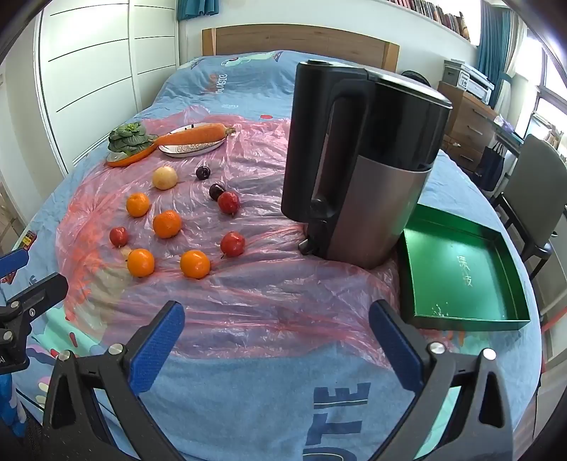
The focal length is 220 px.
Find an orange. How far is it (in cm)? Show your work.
Pixel: (195, 265)
Edges: (193, 278), (196, 250)
Size in pixels = √((196 - 193)² + (278 - 250)²) = 28 px
Actual size ≈ 3.5 cm
Distance from the camera = focal length × actual size / size in pixels = 220 × 3.5 / 28 = 27.5 cm
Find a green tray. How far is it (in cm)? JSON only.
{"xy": [459, 279], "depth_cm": 25.6}
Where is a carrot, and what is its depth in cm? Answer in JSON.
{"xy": [211, 132], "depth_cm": 47.5}
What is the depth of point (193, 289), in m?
0.245
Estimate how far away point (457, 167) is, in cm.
57.2
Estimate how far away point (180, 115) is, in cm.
58.1
